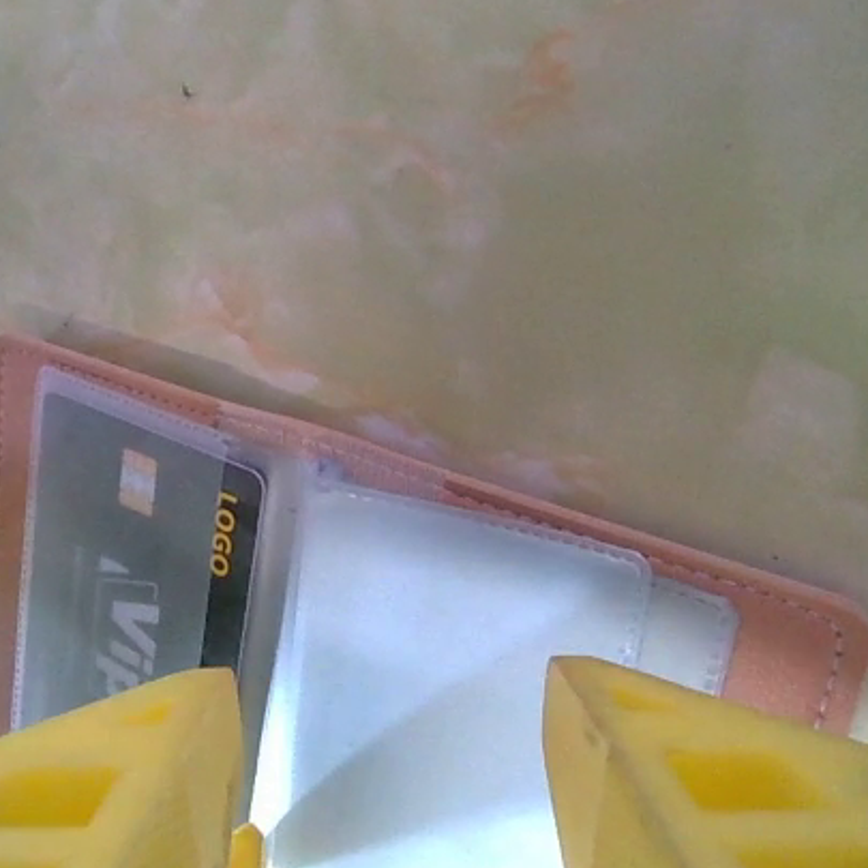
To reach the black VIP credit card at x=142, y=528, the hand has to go left.
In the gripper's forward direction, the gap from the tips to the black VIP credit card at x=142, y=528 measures 5.7 centimeters.
